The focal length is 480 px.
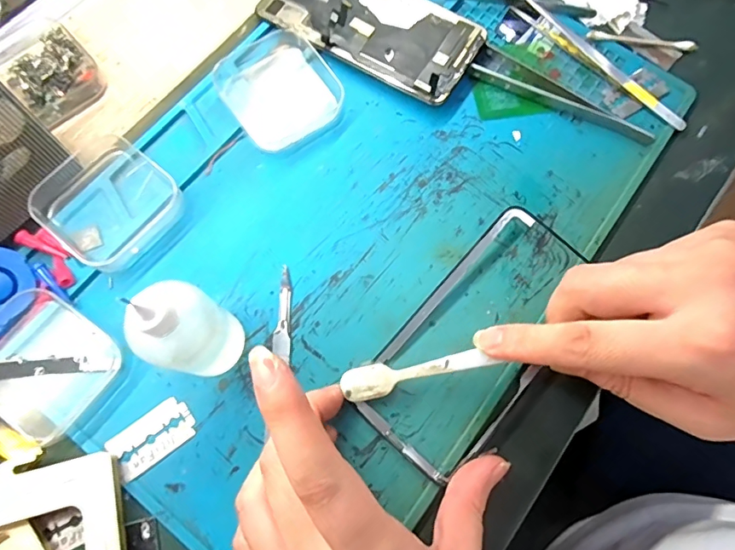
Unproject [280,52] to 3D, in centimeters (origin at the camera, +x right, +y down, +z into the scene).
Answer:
(-5.4, -14.0, 29.8)

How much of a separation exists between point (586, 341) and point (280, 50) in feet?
0.802

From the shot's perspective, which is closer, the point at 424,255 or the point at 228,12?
the point at 424,255

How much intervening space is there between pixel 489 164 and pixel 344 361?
0.471ft

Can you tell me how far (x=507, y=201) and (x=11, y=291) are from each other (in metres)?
0.269

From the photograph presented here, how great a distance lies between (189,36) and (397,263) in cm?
20.8

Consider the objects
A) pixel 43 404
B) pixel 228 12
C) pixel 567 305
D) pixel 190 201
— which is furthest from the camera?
pixel 228 12

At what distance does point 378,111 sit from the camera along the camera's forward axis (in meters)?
0.292

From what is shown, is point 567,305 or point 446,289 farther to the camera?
point 446,289

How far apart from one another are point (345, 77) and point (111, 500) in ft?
0.853

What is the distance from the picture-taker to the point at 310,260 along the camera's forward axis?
262 mm

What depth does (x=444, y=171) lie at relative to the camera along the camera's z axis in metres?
0.281

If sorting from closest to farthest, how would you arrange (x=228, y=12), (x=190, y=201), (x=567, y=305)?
(x=567, y=305), (x=190, y=201), (x=228, y=12)

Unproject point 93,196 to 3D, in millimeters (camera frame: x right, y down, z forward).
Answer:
(-153, -44, 266)

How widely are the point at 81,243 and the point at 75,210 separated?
2.1cm

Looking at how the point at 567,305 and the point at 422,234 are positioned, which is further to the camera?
the point at 422,234

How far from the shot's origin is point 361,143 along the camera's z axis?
285 mm

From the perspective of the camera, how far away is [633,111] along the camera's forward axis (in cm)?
29.4

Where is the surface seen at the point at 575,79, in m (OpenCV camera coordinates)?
(0.132, -0.124, 0.301)

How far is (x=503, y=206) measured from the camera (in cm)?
27.4

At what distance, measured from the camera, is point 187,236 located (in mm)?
264

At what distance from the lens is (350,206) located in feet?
0.894

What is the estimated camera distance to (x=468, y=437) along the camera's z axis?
236mm
